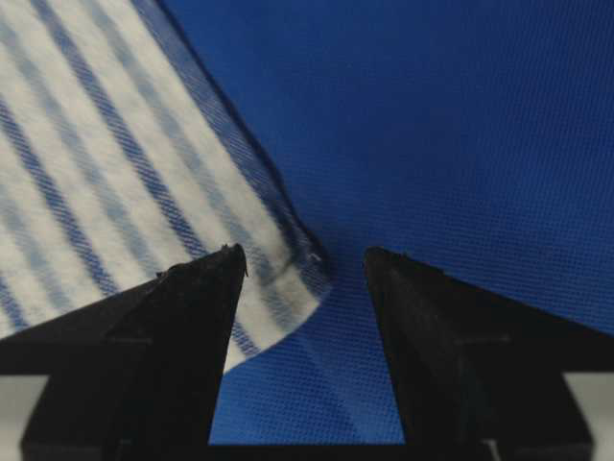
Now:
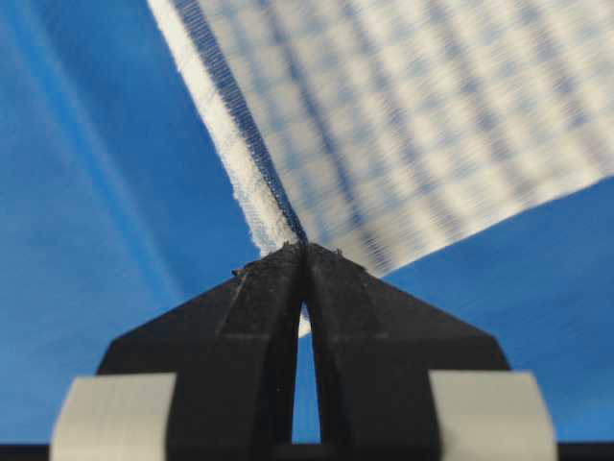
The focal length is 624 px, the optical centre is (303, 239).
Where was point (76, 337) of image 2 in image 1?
out of view
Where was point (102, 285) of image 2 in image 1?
out of view
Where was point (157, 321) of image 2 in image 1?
on the gripper
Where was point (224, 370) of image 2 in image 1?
on the gripper
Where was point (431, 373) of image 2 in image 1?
on the gripper
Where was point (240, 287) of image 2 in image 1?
on the gripper
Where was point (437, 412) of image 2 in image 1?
on the gripper
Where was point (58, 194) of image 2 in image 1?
out of view
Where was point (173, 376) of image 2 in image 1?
on the gripper
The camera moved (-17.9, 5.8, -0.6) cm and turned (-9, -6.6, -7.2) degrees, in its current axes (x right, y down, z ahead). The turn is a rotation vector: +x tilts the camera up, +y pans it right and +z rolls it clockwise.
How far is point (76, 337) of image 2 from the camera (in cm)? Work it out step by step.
Same point in image 1: out of view, so can't triangulate
Depth by eye ≈ 24.6 cm
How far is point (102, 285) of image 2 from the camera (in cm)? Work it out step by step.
Same point in image 1: out of view, so can't triangulate
Depth by eye ≈ 24.4 cm
